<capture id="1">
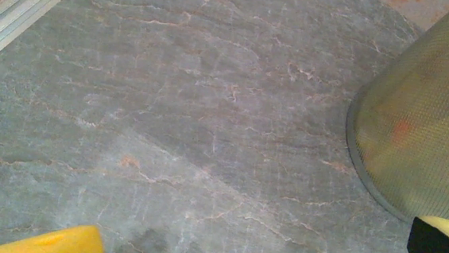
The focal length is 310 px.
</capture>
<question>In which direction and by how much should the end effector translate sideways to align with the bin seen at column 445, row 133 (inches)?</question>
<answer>right by 6.6</answer>
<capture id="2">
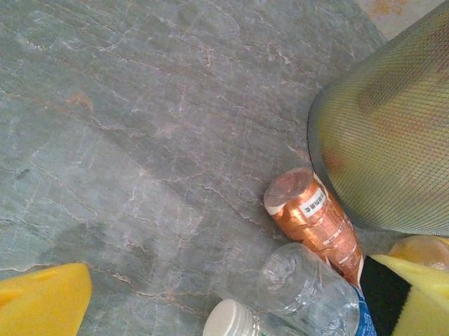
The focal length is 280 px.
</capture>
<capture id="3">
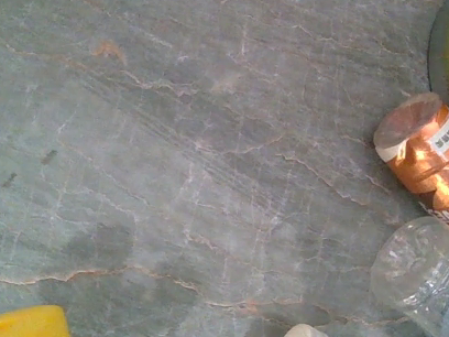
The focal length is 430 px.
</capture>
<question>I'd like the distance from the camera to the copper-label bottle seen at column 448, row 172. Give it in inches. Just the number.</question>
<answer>10.5</answer>
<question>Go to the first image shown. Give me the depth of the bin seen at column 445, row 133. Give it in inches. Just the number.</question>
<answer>10.7</answer>
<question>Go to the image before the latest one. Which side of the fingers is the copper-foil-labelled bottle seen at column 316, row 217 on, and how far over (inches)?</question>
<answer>right by 3.1</answer>
